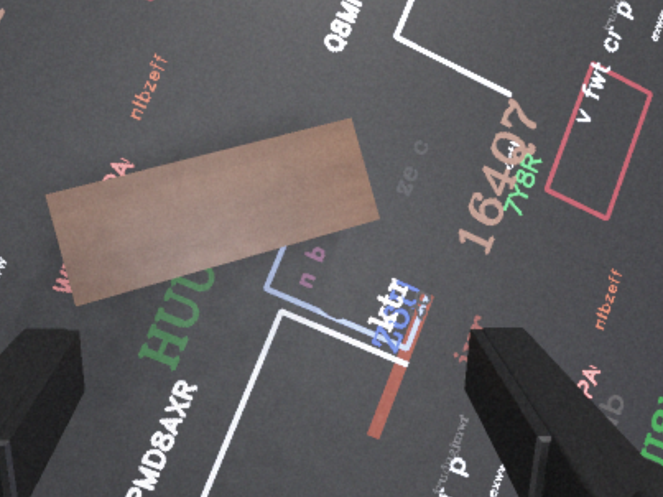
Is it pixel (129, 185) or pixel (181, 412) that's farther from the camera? pixel (181, 412)
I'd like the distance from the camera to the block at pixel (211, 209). ~17.2 centimetres
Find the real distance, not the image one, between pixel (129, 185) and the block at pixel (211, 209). ~2.3 centimetres
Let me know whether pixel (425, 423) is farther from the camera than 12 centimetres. yes
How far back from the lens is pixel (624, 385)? ~25.0 centimetres
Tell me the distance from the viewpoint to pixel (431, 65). ~23.3 centimetres
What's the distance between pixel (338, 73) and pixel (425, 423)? ~12.8 centimetres
